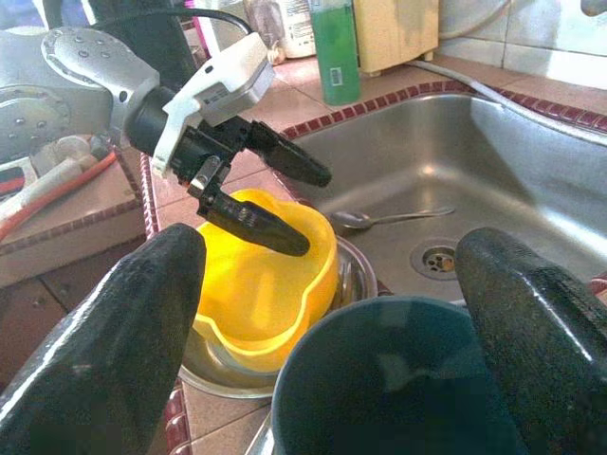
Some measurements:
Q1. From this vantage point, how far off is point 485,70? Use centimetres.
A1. 59.4 centimetres or so.

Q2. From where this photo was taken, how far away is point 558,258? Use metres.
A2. Estimated at 0.468 metres.

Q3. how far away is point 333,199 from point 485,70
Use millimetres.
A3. About 310 millimetres apart.

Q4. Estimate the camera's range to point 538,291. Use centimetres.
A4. 6.7 centimetres or so.

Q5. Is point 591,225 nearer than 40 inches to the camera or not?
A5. Yep

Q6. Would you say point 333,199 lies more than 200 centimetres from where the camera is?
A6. Nope

